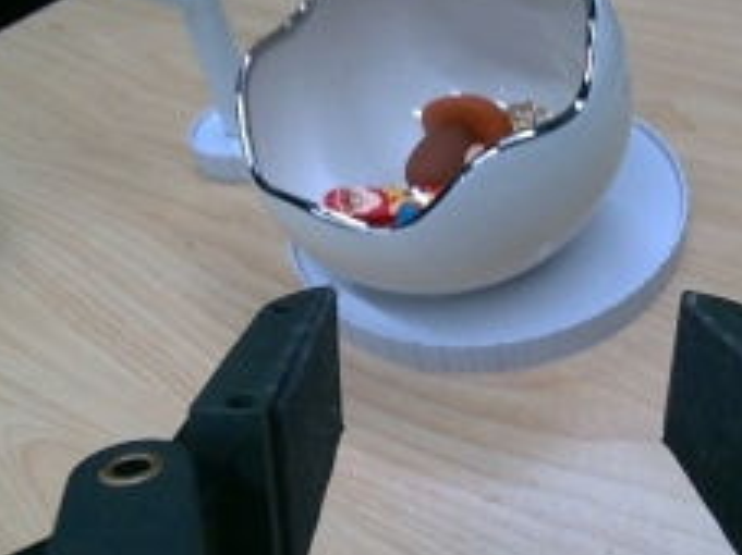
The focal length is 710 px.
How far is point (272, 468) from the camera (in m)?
0.075
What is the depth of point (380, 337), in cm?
26.0
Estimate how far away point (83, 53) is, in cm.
48.5
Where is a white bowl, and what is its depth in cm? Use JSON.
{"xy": [426, 24], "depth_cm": 28.2}
